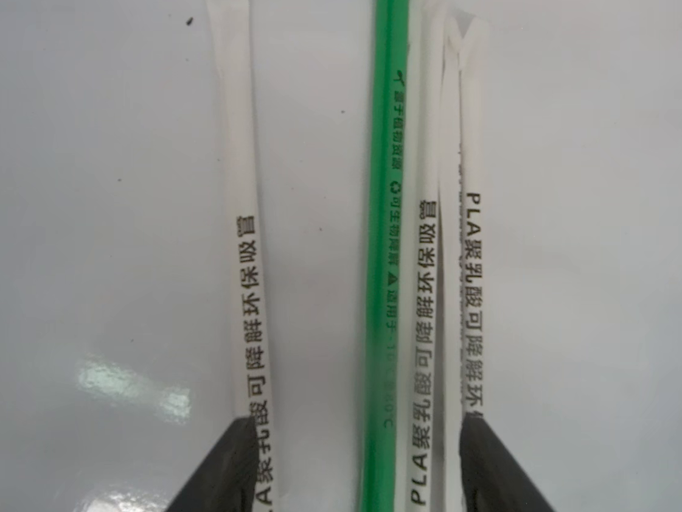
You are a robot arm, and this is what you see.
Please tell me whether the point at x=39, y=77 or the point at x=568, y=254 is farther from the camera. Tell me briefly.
The point at x=568, y=254 is farther.
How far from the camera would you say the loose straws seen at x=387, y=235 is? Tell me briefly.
Maybe 13.8 centimetres.
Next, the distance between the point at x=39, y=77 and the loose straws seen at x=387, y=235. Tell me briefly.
Roughly 11.9 centimetres.
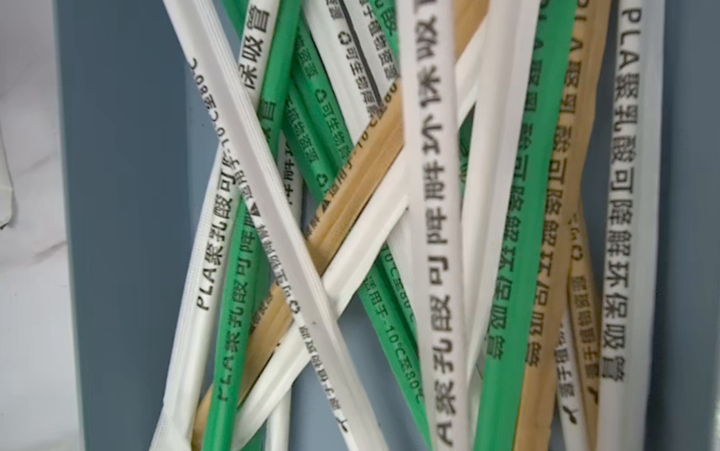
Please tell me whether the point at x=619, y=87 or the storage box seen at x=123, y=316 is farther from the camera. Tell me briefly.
The storage box seen at x=123, y=316 is farther.
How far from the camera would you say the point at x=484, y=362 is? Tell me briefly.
Maybe 12.0 centimetres.
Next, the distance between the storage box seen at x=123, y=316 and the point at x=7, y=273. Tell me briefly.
Roughly 11.7 centimetres.
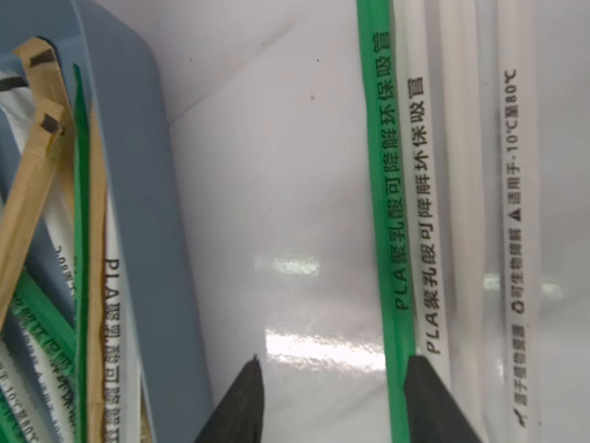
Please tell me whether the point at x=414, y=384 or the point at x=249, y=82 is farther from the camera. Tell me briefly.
The point at x=249, y=82 is farther.
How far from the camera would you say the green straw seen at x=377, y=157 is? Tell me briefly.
Maybe 12.5 centimetres.
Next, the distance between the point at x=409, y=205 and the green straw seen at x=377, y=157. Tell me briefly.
Roughly 2.0 centimetres.
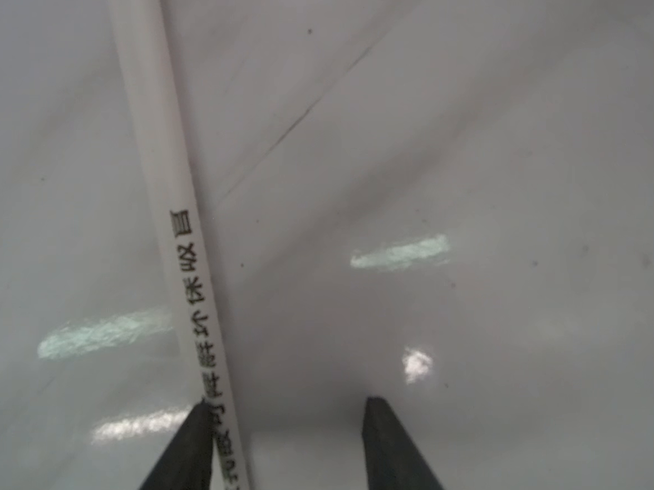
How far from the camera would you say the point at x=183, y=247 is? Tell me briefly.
Maybe 8.7 centimetres.
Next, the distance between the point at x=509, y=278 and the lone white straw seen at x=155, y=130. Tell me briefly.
Roughly 8.9 centimetres.
